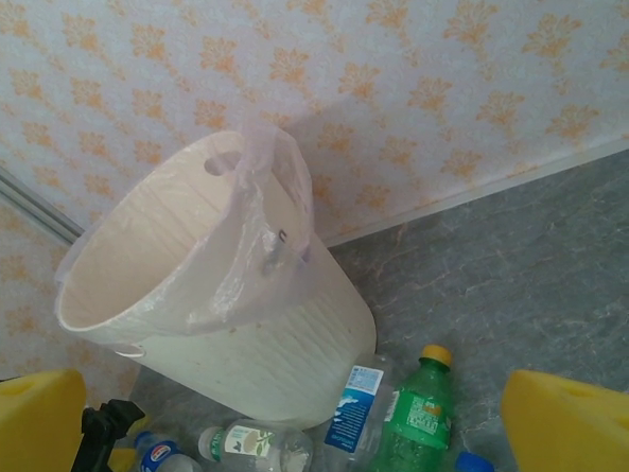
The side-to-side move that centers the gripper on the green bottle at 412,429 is 0.109 metres to the right.
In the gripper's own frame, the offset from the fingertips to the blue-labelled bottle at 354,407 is 0.063 metres to the right, 0.281 metres down and 0.242 metres forward.
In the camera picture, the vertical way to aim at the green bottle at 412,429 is down.
